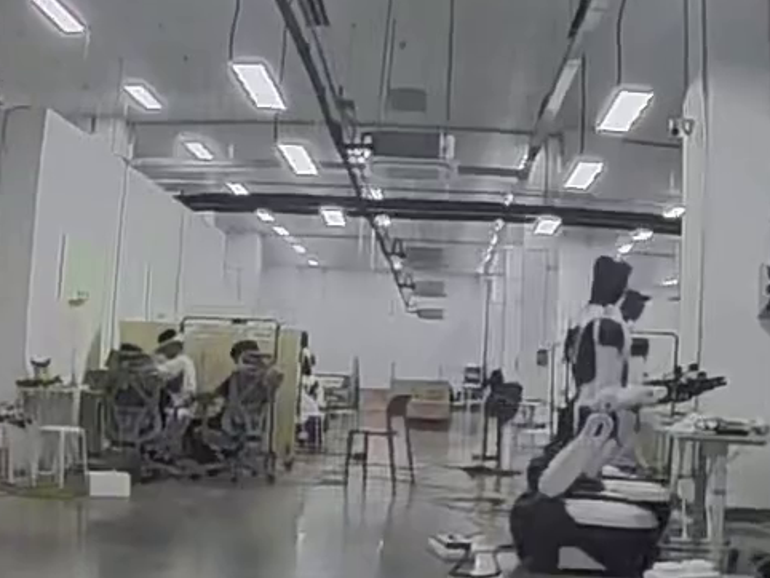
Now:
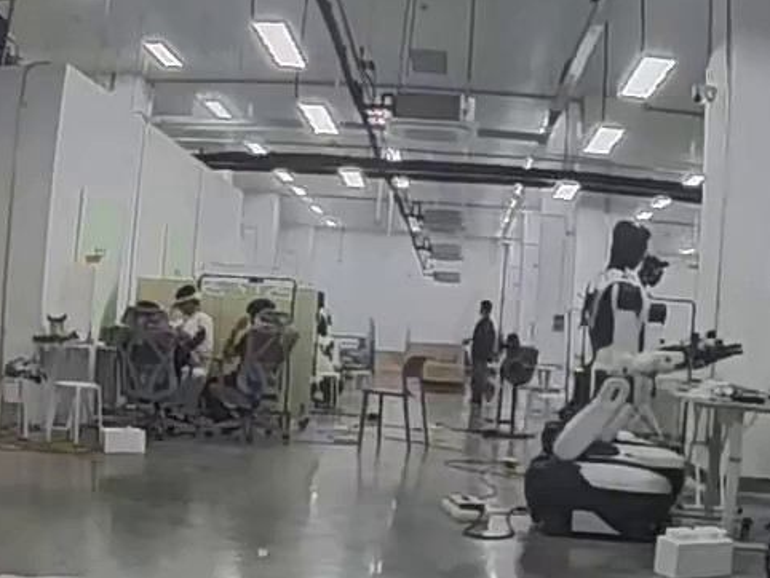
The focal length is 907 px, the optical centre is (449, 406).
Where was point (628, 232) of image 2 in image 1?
[609, 266]
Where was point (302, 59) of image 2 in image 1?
[282, 100]
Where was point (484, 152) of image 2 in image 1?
[465, 189]
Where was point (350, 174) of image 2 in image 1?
[332, 214]
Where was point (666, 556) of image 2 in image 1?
out of view
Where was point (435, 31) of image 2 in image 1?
[413, 69]
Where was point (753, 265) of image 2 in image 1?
[734, 297]
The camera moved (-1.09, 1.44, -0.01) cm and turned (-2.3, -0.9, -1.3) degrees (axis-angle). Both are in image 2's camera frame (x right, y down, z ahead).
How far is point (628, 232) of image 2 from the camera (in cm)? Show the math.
Same point in image 1: (609, 266)
Lens distortion: small
Without the rotation = (609, 266) rotated by (2.3, 0.9, 1.3) degrees = (628, 232)
Shift in x = 628 - 628 = 0 px, too small to triangulate
Depth by eye ~ 445.3 cm
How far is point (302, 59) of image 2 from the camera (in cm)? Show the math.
Same point in image 1: (282, 100)
Lens distortion: too large to triangulate
Depth by eye ~ 805.5 cm
